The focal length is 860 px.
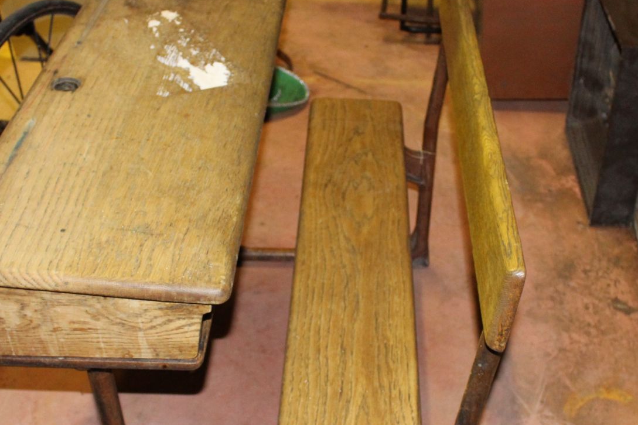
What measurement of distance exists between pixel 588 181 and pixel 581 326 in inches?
27.0

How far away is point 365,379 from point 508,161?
1.82m

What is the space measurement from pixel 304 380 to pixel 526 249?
141cm

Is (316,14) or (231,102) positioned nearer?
(231,102)

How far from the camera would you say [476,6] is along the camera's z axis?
13.1 ft

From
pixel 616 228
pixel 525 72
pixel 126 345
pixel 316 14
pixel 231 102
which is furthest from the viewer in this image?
pixel 316 14

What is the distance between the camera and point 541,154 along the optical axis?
10.7 ft

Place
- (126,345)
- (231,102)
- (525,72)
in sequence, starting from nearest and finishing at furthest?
(126,345), (231,102), (525,72)

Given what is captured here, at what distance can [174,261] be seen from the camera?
4.12 ft

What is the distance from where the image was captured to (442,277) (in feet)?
8.72

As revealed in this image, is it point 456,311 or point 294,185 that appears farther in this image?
point 294,185

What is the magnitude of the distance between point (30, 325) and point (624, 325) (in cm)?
178

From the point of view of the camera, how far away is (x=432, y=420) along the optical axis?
2198mm

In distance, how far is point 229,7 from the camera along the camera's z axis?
2.00 meters

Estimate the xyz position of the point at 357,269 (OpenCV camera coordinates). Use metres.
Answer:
(0.08, 0.12, 1.84)

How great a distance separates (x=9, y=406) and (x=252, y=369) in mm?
654

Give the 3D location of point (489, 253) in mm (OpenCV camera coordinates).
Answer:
(264, 64, 1325)

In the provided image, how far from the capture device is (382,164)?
2187 millimetres

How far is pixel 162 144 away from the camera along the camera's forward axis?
152 centimetres

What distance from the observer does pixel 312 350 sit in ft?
5.37

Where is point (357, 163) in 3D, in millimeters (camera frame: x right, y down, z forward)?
(97, -125, 2187)

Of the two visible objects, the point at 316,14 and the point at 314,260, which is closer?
the point at 314,260

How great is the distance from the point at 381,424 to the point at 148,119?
0.70 m
